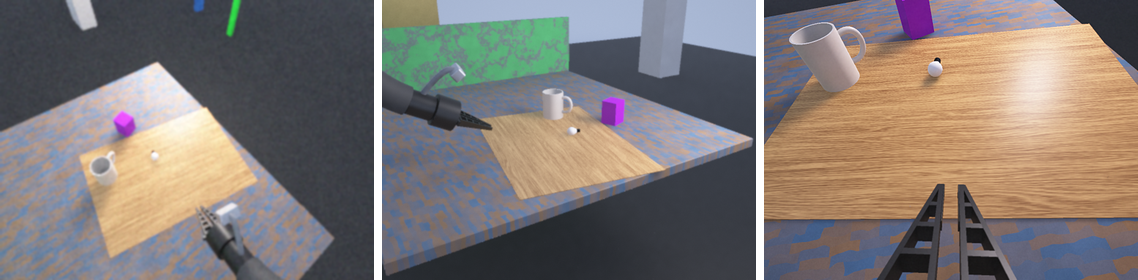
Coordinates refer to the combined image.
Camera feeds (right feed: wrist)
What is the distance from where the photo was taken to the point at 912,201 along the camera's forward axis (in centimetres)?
23.6

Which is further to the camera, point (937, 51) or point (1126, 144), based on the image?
point (937, 51)

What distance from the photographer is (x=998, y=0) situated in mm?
538

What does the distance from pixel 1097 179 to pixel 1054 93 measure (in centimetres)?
14.1

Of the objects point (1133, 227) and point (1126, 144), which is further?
point (1126, 144)

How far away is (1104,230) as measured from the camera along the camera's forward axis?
0.200 metres

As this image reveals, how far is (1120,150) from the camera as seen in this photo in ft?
0.811

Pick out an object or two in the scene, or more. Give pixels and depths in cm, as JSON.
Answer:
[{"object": "mug", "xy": [828, 55], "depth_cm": 32.8}, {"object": "block", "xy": [915, 17], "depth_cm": 43.1}, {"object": "bulb", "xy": [935, 68], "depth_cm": 35.1}]

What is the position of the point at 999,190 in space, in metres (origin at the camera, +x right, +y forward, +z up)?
(0.053, 0.233, -0.055)

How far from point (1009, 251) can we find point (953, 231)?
55mm

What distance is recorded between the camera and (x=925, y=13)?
434mm

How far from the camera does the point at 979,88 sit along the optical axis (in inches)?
13.42

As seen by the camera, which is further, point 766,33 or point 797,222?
point 766,33

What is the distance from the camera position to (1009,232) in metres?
0.208

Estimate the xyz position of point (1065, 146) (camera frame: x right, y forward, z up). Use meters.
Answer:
(0.138, 0.258, -0.008)

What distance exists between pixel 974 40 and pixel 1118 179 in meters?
0.343

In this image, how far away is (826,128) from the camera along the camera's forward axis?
12.66 inches

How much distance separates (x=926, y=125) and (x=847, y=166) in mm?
116
